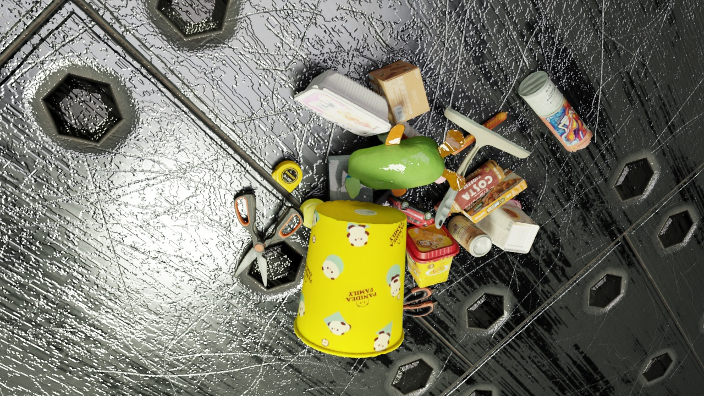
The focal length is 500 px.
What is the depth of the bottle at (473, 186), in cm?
118.2
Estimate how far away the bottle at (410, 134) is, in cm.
109.7
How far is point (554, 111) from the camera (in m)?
1.126
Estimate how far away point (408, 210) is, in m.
1.137
